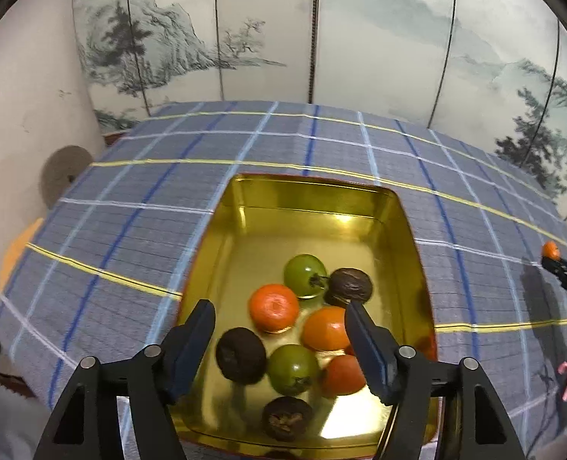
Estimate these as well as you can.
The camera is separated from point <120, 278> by 203 millimetres.
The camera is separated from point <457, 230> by 262 millimetres.
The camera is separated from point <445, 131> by 743 millimetres.
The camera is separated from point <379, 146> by 399 millimetres.
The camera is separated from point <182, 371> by 66 millimetres.
